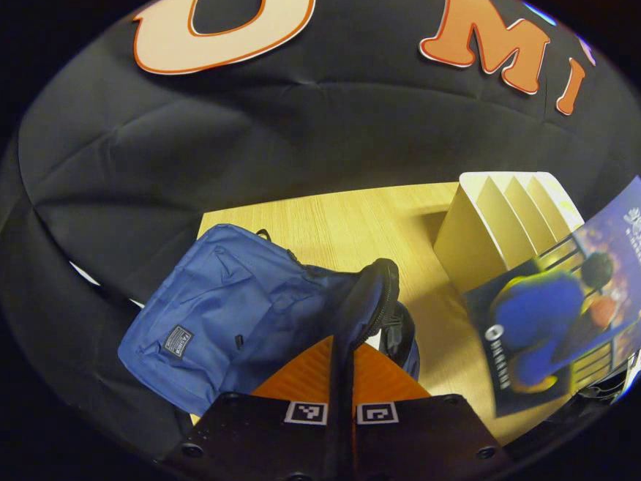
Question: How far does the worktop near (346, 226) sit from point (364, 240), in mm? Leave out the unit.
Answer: 58

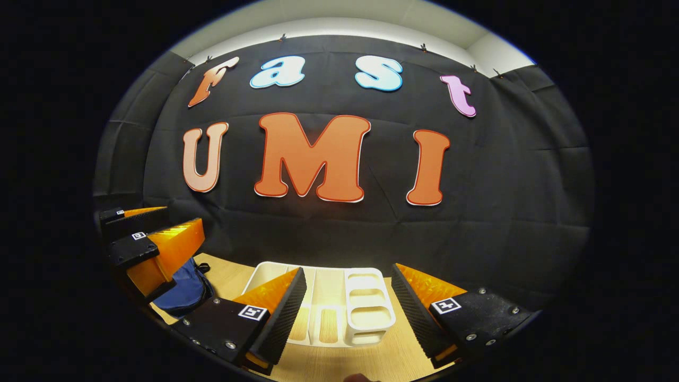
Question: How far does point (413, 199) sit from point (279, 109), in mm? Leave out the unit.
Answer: 574

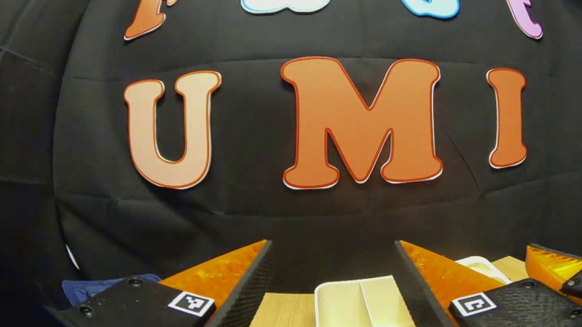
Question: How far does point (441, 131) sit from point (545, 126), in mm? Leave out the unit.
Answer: 379

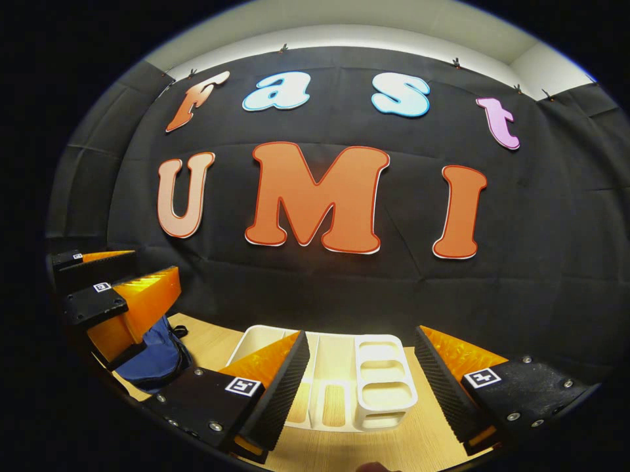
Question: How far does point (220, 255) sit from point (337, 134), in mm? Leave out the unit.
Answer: 515

